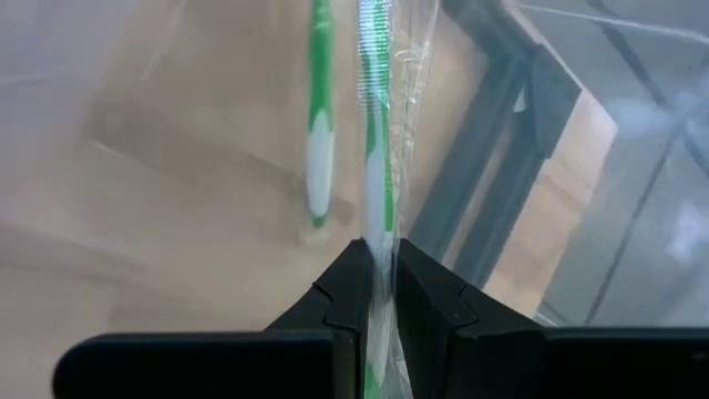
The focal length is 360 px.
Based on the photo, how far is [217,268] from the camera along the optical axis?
0.654ft

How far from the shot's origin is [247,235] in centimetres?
20.3

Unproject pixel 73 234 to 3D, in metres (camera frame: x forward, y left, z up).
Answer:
(0.166, 0.129, -0.017)

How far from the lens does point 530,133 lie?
286 millimetres

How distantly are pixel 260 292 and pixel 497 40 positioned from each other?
0.775 feet

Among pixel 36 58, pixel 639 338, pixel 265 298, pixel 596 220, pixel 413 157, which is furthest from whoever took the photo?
pixel 596 220

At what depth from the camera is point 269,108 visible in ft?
0.644

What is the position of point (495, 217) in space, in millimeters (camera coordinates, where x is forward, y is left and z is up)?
(287, -115, -16)

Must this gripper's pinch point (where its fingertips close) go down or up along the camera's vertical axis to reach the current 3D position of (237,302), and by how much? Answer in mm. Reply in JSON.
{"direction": "down", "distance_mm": 42}

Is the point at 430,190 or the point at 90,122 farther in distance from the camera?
the point at 430,190

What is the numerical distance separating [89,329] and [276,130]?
5.41 inches

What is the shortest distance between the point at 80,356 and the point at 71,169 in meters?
0.165

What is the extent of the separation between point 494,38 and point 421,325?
0.245 meters

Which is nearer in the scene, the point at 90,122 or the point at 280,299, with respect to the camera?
the point at 90,122

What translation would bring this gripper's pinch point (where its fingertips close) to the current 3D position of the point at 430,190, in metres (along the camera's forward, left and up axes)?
(0.150, -0.046, 0.024)

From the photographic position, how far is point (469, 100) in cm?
25.9

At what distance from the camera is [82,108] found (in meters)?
0.158

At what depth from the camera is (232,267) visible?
20.3 cm

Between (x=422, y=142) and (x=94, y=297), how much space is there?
0.209 meters

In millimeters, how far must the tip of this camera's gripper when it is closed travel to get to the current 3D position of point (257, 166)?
115

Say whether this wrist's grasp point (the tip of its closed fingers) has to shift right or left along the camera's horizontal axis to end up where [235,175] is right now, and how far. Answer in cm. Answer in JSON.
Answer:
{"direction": "left", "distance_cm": 7.3}

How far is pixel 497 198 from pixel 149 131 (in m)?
0.244

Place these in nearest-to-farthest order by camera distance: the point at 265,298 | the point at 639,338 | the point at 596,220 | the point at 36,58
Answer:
1. the point at 639,338
2. the point at 36,58
3. the point at 265,298
4. the point at 596,220

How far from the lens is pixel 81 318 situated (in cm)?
17.4

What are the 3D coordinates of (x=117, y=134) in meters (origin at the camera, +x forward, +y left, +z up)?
(0.167, 0.109, 0.029)

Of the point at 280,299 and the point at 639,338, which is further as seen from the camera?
the point at 280,299

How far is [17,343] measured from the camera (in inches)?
6.47
